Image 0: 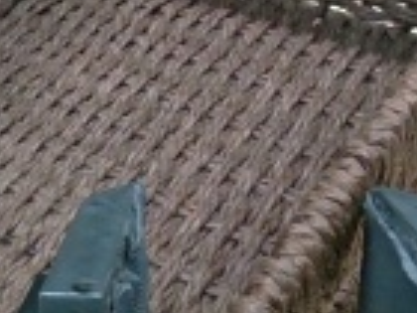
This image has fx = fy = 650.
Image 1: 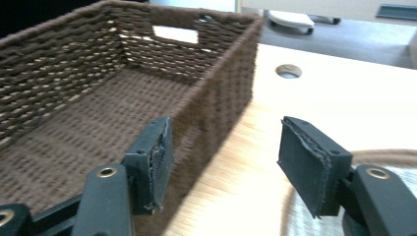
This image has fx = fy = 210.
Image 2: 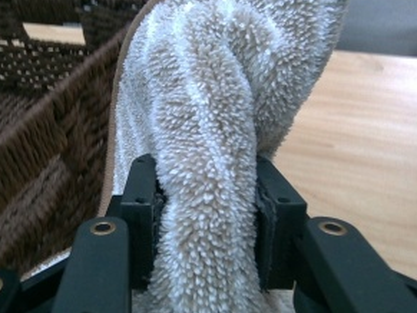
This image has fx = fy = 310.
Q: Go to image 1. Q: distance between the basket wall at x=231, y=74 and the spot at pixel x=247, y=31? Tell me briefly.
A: Roughly 0.05 metres.
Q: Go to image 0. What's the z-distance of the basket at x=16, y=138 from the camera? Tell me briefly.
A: 0.28 metres from the camera.
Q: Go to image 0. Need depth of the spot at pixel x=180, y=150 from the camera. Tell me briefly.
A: Roughly 0.27 metres from the viewpoint.
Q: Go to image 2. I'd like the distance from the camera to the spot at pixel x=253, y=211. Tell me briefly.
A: Approximately 0.08 metres.
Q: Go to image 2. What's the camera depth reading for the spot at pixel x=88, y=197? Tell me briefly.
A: Somewhere near 0.20 metres.
